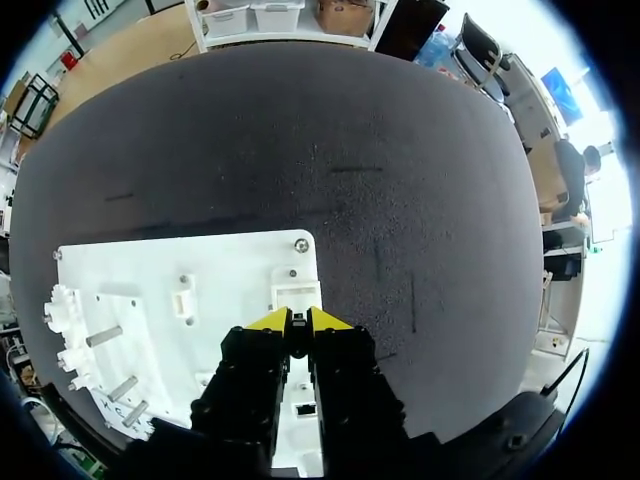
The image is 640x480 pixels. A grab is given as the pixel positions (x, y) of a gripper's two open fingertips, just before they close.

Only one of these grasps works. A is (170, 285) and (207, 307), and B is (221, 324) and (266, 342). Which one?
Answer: A

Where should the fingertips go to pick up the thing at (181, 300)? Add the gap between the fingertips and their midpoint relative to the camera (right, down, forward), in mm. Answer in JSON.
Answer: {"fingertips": [[167, 301], [206, 304]], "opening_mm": 32, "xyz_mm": [-85, 49, 124]}

